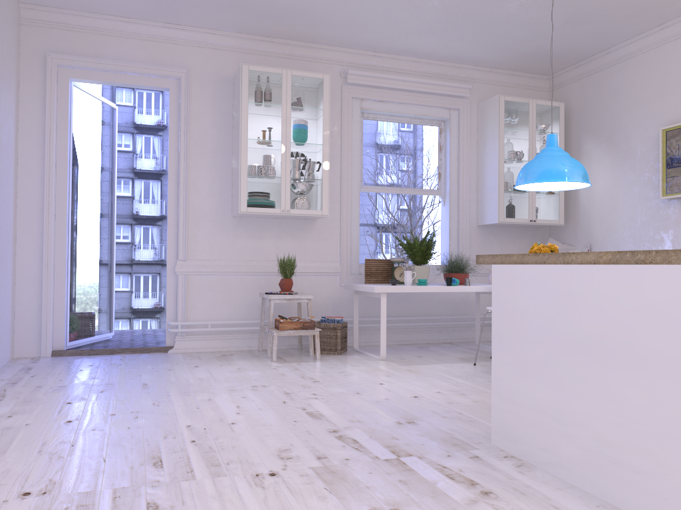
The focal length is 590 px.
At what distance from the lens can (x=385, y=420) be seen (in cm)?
300

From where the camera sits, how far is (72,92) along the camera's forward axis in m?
5.26

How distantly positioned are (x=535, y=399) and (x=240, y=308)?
358 cm

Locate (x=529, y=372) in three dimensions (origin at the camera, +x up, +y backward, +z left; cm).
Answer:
(-48, -237, -76)

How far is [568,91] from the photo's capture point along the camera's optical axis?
638 centimetres

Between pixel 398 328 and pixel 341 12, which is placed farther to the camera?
pixel 398 328

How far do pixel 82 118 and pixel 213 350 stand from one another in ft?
8.12

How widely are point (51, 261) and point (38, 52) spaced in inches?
69.6

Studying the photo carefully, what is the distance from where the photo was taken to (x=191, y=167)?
5.36 metres

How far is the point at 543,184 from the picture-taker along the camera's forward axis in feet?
15.8

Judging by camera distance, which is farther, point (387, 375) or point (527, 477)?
point (387, 375)

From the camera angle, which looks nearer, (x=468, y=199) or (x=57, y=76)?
(x=57, y=76)

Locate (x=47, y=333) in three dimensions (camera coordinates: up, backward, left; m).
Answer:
(-0.65, -4.94, 2.45)

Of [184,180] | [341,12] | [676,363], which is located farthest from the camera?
[184,180]

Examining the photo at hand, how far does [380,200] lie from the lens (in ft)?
31.5

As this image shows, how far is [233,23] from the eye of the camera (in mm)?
5234

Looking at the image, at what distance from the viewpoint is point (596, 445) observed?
79.6 inches

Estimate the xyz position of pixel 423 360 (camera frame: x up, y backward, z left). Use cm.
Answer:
(-88, -491, -70)

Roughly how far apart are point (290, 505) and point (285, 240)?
152 inches

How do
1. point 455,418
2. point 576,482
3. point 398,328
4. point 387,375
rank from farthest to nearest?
point 398,328 → point 387,375 → point 455,418 → point 576,482

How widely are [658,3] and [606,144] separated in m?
1.44

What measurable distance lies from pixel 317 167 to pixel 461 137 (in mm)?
1829

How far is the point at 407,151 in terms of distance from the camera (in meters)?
6.24
